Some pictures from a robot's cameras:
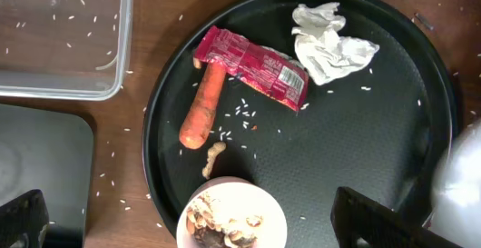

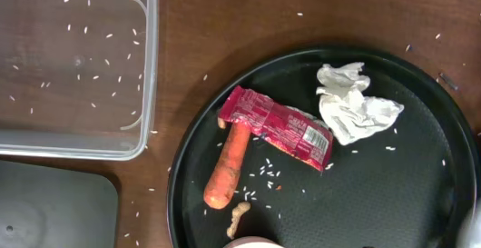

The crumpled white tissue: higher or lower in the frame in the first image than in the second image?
higher
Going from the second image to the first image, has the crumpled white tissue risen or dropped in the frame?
risen
